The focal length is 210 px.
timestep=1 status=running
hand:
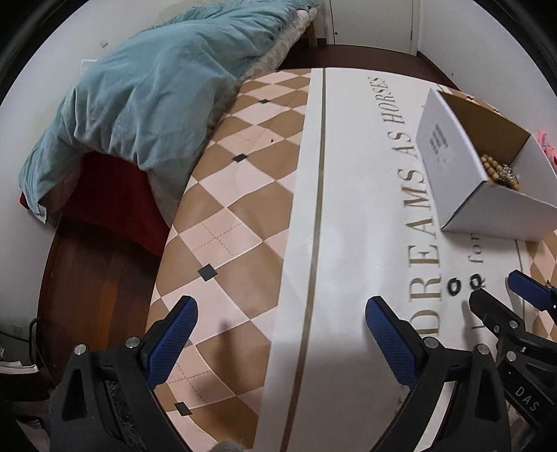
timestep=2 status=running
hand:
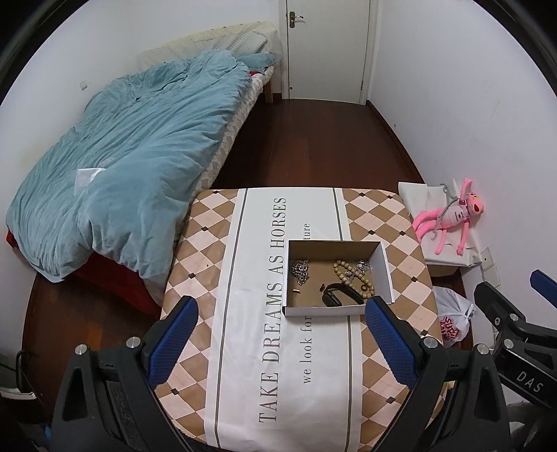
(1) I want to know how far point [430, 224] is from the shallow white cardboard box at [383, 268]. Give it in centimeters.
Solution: 61.7 centimetres or so.
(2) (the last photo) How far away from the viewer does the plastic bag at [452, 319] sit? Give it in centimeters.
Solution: Roughly 55.2 centimetres.
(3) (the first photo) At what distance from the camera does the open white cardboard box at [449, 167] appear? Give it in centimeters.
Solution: Around 12.1 centimetres.
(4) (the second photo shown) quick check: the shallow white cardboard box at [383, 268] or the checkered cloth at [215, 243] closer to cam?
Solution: The shallow white cardboard box.
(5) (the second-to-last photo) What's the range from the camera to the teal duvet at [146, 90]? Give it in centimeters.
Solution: Roughly 15.6 centimetres.
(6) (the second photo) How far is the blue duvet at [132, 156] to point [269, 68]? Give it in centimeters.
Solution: Somewhere around 156.6 centimetres.
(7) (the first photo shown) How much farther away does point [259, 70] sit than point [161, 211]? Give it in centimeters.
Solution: My estimate is 6.6 centimetres.
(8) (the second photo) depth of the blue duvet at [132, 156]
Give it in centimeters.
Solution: Estimated at 40.1 centimetres.
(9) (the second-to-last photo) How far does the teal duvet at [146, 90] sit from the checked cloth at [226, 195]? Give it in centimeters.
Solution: roughly 15.6 centimetres
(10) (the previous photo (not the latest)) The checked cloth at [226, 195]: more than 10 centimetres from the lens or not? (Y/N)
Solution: Y.
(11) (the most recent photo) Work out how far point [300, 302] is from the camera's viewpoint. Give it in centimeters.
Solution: 37.7 centimetres or so.
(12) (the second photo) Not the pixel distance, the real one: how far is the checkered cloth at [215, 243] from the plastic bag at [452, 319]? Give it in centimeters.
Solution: Around 83.8 centimetres, point to point.
